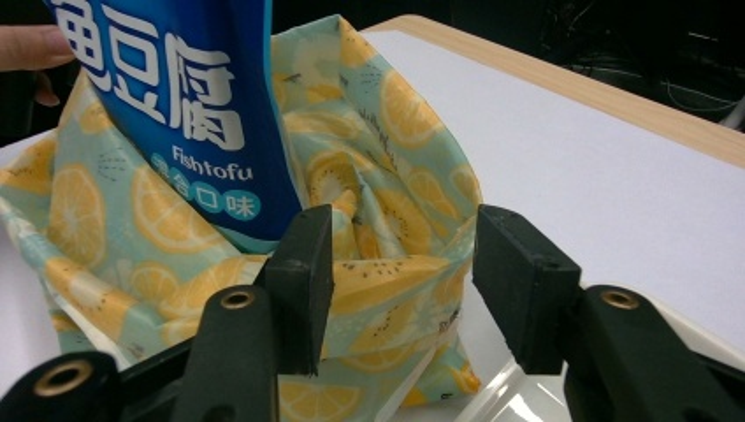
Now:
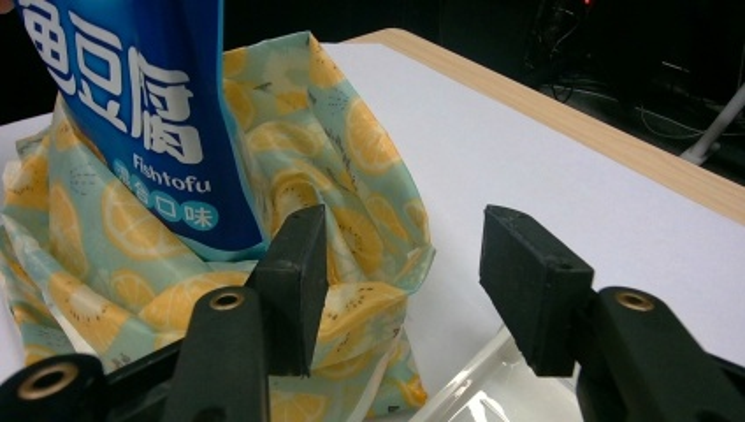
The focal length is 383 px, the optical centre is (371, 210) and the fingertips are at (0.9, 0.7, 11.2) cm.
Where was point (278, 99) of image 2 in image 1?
[309, 90]
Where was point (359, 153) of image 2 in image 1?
[396, 128]
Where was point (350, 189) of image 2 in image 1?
[390, 169]
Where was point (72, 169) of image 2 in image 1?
[103, 154]
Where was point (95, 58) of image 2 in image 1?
[131, 50]
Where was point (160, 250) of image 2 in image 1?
[193, 243]
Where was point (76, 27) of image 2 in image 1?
[110, 20]
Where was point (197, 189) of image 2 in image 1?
[239, 176]
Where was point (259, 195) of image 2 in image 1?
[299, 180]
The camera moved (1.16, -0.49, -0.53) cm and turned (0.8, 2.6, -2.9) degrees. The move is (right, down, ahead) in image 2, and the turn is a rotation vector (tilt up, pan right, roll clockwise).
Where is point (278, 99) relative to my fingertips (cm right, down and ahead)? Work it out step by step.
Match in image 1: (309, 90)
Lens distortion: small, but the point shifts too little to triangulate reliably
Depth by eye ~ 26.4 cm
Right of the camera = (x - centre x) * depth / focal length = (278 - 371) * 26.4 / 383 = -6.4 cm
Down from the camera = (y - centre y) * depth / focal length = (99 - 210) * 26.4 / 383 = -7.7 cm
From the fingertips = (right, down, depth) - fingertips = (-6.4, -7.7, 26.4) - (0.9, 0.7, 11.2) = (-7.3, -8.4, 15.2) cm
Is that point where the fingertips would close? no
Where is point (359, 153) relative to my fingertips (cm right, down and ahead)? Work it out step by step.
Match in image 1: (396, 128)
Lens distortion: small
Without the rotation = (396, 128) rotated by (-0.8, -2.6, 2.9) degrees = (383, 135)
Shift in x = 383 - 359 = 24 px
Pixels from centre = 383 - 371 = 12 px
Depth = (focal length * move right - pixels from centre * move ahead) / shift = (383 * 1.16 - 12 * (-0.53)) / 24 = (444.28 - (-6.36)) / 24 = 450.64 / 24 = 18.8 cm
Right of the camera = (x - centre x) * depth / focal length = (359 - 371) * 18.8 / 383 = -0.6 cm
Down from the camera = (y - centre y) * depth / focal length = (153 - 210) * 18.8 / 383 = -2.8 cm
From the fingertips = (right, down, depth) - fingertips = (-0.6, -2.8, 18.8) - (0.9, 0.7, 11.2) = (-1.5, -3.5, 7.6) cm
Is that point where the fingertips would close? no
